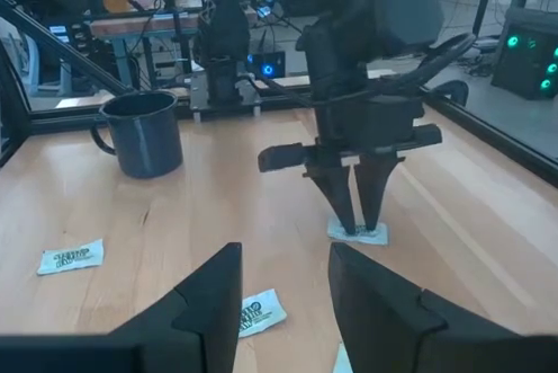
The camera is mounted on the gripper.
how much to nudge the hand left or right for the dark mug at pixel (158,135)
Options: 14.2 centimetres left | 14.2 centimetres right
14.2 centimetres left
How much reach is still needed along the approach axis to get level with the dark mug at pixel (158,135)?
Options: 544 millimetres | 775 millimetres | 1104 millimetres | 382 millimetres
382 millimetres
